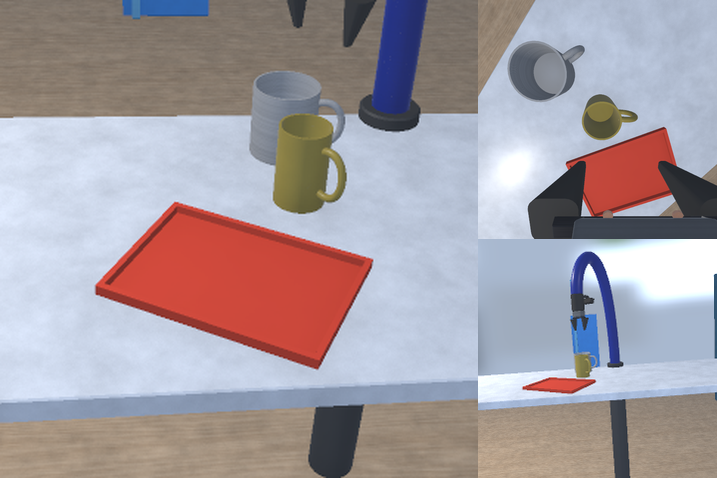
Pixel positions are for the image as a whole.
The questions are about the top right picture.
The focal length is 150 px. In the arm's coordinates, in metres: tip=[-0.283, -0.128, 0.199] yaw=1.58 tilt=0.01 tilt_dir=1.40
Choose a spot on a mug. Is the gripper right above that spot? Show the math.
Mug: at (604, 117)
Spot straight below the gripper: (605, 111)
Error right in the picture ~ -0.003 m
Error up in the picture ~ -0.015 m
Picture right, in the arm's axes = (cos(yaw), sin(yaw)) = (cos(1.58), sin(1.58)) = (-0.009, 1.000)
Picture up, in the arm's axes = (-sin(yaw), cos(yaw)) = (-1.000, -0.009)
Move = error right * picture right + error up * picture up = -0.003 * (-0.009, 1.000) + (-0.015) * (-1.000, -0.009) = (0.015, -0.003) m
Goal = tip + move = (-0.283, -0.128) + (0.015, -0.003) = (-0.268, -0.131) m
Distance to move = sqrt(0.015**2 + (-0.003)**2) = 0.015 m
Lined up (within 0.02 m)? 0.015 < 0.02, so yes
